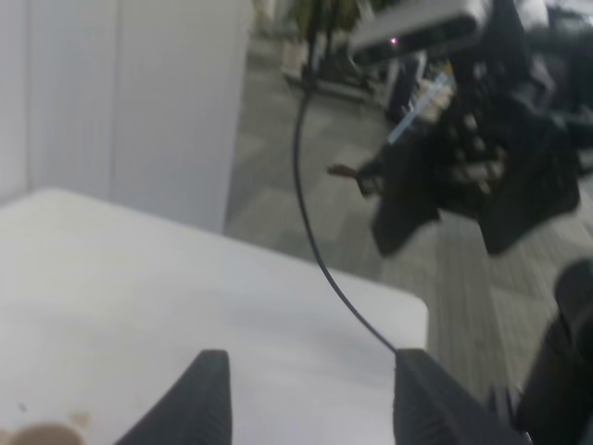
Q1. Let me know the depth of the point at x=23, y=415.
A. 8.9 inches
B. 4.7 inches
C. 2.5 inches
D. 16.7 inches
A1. D.

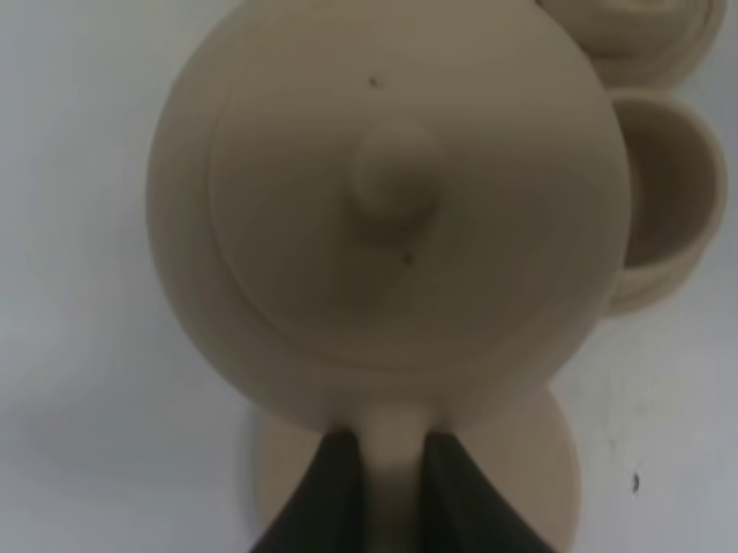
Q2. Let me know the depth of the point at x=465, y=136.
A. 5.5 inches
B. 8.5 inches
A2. A.

